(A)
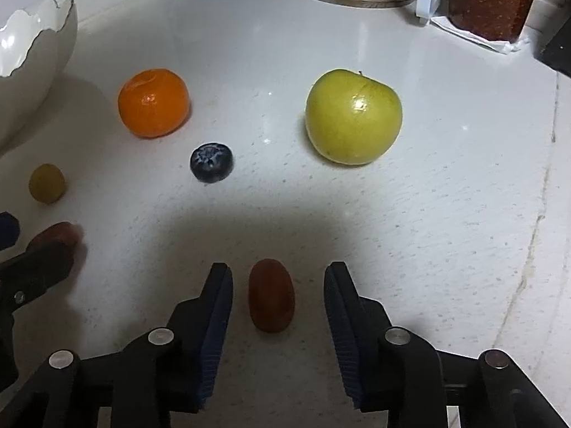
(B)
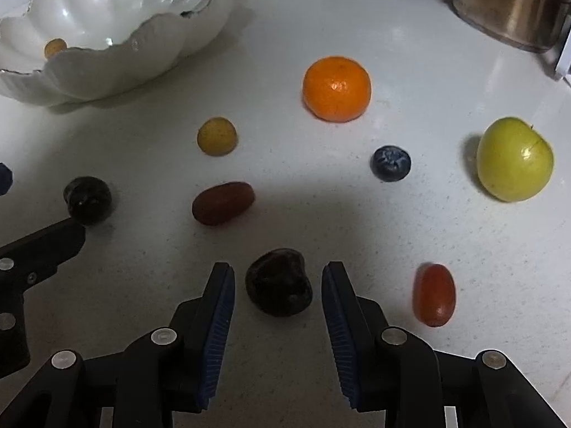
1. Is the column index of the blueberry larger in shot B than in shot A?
yes
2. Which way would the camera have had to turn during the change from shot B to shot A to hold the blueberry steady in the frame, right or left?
left
